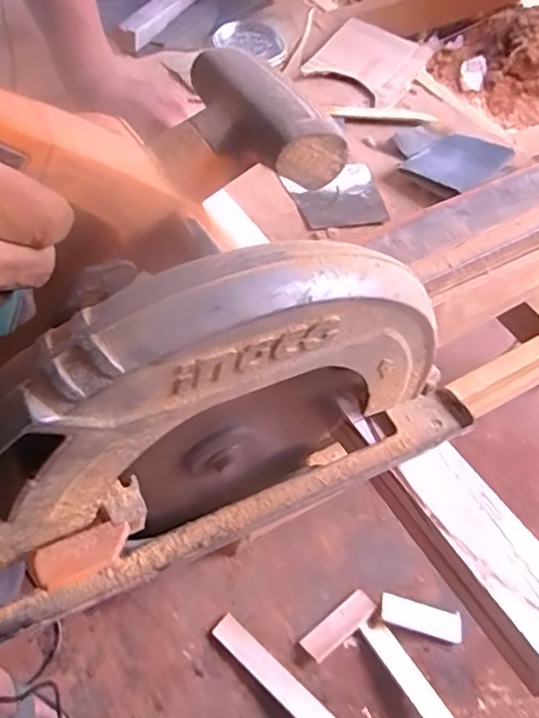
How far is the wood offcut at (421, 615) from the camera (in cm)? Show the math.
Edge pixels: (380, 606), (462, 631)
Physical size ≈ 15.6 cm
Size in pixels = sqrt((462 - 380)^2 + (631 - 606)^2) = 86 px
Focal length ≈ 580 px
Depth = focal length * physical size / size in pixels = 580 * 15.6 / 86 = 105.2 cm
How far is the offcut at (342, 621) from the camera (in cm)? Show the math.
Edge pixels: (308, 654), (370, 598)
Physical size ≈ 15.0 cm
Size in pixels = sqrt((370 - 308)^2 + (654 - 598)^2) = 84 px
Depth = focal length * physical size / size in pixels = 580 * 15.0 / 84 = 103.6 cm
